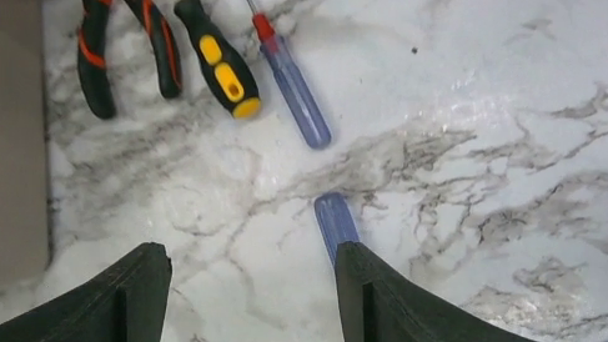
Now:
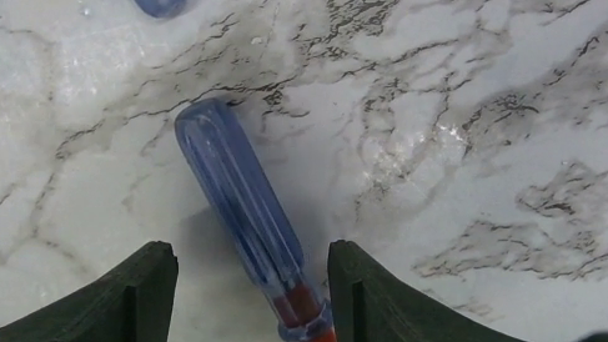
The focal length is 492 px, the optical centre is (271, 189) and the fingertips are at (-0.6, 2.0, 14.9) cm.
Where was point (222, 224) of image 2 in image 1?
[328, 262]
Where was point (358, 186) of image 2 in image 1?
[412, 253]
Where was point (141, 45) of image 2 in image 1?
[303, 161]
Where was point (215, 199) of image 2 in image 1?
[329, 244]
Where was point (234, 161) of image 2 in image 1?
[342, 225]
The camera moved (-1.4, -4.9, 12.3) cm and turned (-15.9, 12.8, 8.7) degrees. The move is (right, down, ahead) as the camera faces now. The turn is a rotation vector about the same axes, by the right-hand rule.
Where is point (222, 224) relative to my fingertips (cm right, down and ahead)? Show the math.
Match in image 1: (328, 262)
Lens distortion: small
With the camera's turn undone = (328, 262) rotated by (15.9, -12.8, -8.7) degrees = (217, 123)
Disparity in y = 123 - 224 = -101 px
Pixels from centre = 123 - 189 = -66 px
Depth = (focal length * move down - pixels from centre * move ahead) / disparity = (492 * (-4.9) - (-66) * 12.3) / (-101) = (-2410.8 - (-811.8)) / (-101) = -1599 / (-101) = 15.8 cm
Right of the camera = (x - centre x) * depth / focal length = (222 - 271) * 15.8 / 492 = -1.6 cm
Down from the camera = (y - centre y) * depth / focal length = (224 - 189) * 15.8 / 492 = 1.1 cm
Offset = (right, down, depth) - fingertips = (-1.6, 1.1, 15.8) - (-0.6, 2.0, 14.9) = (-1.0, -0.9, 0.9) cm
Between the fingers? maybe
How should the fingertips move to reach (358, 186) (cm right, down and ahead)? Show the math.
Match in image 1: (412, 253)
Lens distortion: small
With the camera's turn undone = (412, 253) rotated by (15.9, -12.8, -8.7) degrees = (296, 102)
Disparity in y = 102 - 186 = -84 px
Pixels from centre = 102 - 189 = -87 px
Depth = (focal length * move down - pixels from centre * move ahead) / disparity = (492 * (-4.9) - (-87) * 12.3) / (-84) = (-2410.8 - (-1070.1)) / (-84) = -1340.7 / (-84) = 16.0 cm
Right of the camera = (x - centre x) * depth / focal length = (358 - 271) * 16.0 / 492 = 2.8 cm
Down from the camera = (y - centre y) * depth / focal length = (186 - 189) * 16.0 / 492 = -0.1 cm
Offset = (right, down, depth) - fingertips = (2.8, -0.1, 16.0) - (-0.6, 2.0, 14.9) = (3.4, -2.1, 1.1) cm
Between the fingers? no
